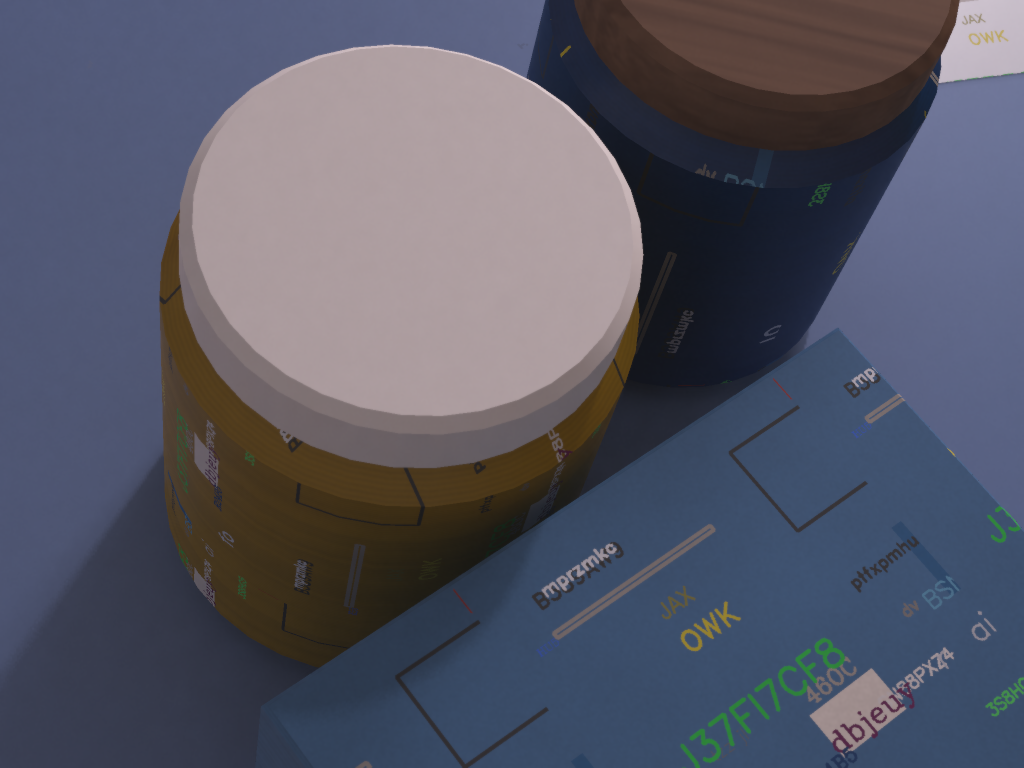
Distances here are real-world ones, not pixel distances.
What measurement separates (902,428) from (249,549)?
11.1 cm

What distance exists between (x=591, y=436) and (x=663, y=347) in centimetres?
8.0

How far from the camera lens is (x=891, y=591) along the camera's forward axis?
29.8 cm

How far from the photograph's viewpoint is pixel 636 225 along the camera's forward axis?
29.8 cm

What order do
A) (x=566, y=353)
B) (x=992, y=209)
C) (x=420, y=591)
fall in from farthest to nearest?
(x=992, y=209)
(x=420, y=591)
(x=566, y=353)

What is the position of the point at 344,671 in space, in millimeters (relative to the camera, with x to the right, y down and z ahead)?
(-25, 42, 279)

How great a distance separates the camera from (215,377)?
0.957ft

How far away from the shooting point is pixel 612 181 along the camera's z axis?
301mm

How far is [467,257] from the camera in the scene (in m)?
0.289

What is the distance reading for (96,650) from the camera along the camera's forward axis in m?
0.353

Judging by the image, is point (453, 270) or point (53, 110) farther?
point (53, 110)

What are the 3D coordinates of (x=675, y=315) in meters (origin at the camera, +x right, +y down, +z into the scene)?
(0.032, -0.013, 0.368)

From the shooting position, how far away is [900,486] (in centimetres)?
30.8

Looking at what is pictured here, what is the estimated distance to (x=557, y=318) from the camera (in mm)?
286

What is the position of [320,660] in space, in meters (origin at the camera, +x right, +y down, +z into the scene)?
(-0.035, 0.051, 0.348)

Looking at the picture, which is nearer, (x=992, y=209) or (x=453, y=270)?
(x=453, y=270)

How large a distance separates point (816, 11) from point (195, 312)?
0.395 feet

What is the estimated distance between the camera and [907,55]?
323 mm

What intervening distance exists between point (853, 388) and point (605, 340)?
0.053 meters

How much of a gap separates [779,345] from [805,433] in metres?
0.083

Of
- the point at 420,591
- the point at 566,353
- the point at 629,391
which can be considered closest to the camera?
the point at 566,353

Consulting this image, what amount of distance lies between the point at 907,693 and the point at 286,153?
127 millimetres
